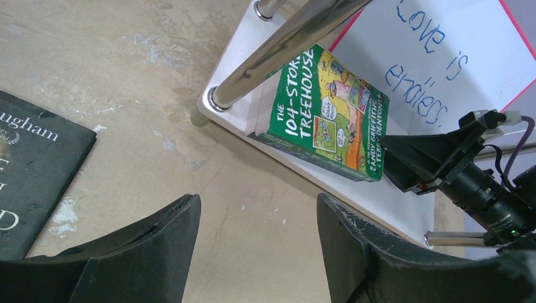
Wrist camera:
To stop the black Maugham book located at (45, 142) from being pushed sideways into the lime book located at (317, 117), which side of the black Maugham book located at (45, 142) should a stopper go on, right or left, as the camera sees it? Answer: Right.
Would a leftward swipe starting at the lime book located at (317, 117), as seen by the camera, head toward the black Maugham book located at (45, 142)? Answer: Yes.
